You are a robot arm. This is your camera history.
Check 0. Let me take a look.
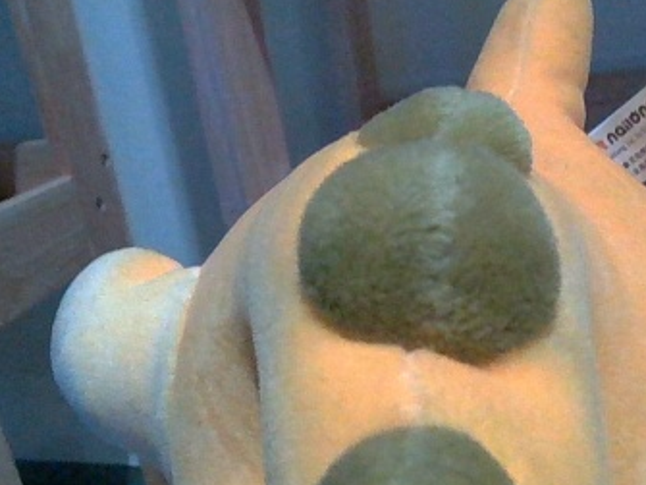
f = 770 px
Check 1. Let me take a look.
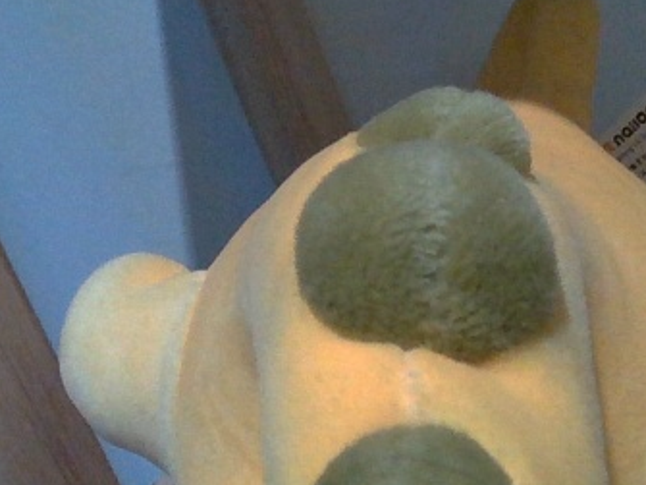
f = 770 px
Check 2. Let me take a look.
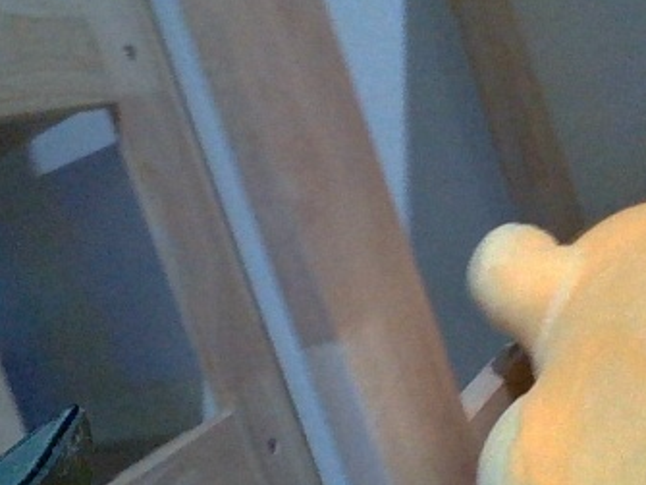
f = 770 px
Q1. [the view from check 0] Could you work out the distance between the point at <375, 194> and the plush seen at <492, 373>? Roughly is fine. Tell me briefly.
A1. Best guess: 2cm.

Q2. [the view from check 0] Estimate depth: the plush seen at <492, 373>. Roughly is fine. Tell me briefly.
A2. Looks like 6cm.

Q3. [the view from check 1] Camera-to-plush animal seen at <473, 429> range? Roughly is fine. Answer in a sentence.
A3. Its depth is about 7cm.

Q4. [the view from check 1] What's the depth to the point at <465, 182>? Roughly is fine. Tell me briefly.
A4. Roughly 7cm from the viewpoint.

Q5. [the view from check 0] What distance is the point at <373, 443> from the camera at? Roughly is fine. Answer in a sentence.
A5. It's about 6cm away.

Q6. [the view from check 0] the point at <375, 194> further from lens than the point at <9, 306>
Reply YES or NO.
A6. NO

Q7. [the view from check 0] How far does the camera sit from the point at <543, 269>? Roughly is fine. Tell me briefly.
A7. Around 7cm.

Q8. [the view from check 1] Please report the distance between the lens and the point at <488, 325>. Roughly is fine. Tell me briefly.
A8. 7cm from the camera.

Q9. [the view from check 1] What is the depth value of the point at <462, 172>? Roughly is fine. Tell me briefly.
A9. Around 7cm.

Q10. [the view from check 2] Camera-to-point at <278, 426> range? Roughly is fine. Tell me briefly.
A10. 65cm, roughly.

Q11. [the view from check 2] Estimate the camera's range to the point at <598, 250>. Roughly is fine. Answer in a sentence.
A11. It's roughly 28cm from the lens.

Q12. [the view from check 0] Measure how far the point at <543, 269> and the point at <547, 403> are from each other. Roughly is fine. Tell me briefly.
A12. Around 1cm, point to point.

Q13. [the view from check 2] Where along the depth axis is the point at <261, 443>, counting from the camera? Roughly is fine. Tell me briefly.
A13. About 63cm from the camera.

